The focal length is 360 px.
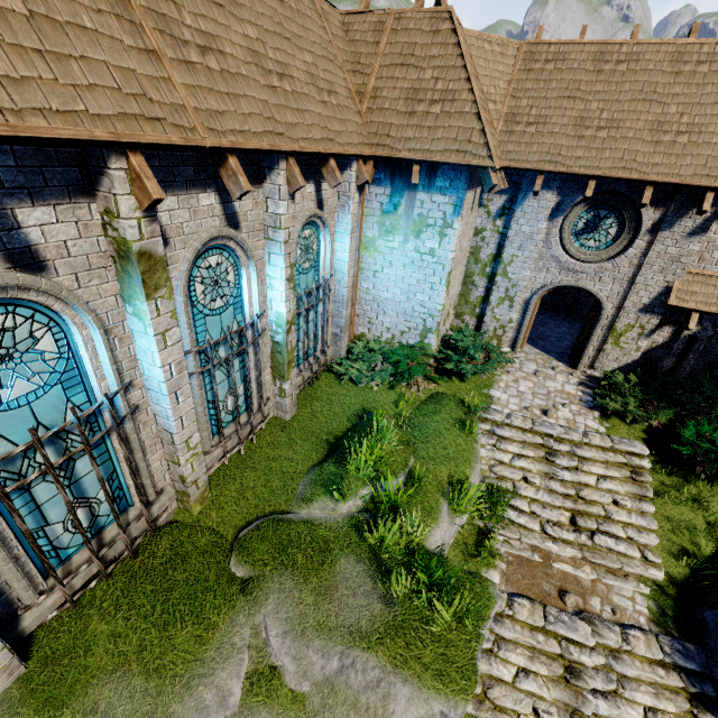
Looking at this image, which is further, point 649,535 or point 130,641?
point 649,535

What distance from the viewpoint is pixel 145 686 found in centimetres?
435

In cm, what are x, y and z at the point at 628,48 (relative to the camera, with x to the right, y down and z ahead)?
(731, -840, 973)

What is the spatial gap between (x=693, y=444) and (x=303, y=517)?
10.1m

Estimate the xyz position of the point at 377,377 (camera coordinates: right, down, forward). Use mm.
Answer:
(538, 538, 10430)

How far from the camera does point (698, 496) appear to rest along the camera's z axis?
9.27 metres

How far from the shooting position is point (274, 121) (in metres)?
5.89

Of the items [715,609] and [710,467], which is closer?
[715,609]

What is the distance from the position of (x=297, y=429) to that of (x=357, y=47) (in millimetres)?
9920

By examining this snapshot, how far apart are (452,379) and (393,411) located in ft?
8.98

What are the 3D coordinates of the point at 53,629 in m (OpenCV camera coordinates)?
(-4.02, 3.56, 4.72)

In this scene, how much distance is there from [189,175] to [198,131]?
731mm

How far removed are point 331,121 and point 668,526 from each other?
41.0 feet

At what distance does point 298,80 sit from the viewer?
691cm

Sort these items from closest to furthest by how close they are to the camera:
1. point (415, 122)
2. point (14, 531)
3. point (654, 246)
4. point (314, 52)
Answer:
point (14, 531) < point (314, 52) < point (415, 122) < point (654, 246)

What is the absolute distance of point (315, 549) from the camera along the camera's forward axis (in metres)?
6.06

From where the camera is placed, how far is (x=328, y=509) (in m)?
6.78

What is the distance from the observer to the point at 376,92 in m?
9.05

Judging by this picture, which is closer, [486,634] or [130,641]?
[130,641]

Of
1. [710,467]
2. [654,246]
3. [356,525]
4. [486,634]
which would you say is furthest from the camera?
[654,246]

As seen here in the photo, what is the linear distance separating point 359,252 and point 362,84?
13.6 feet

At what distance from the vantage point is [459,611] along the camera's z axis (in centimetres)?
523

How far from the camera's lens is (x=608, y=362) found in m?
11.9
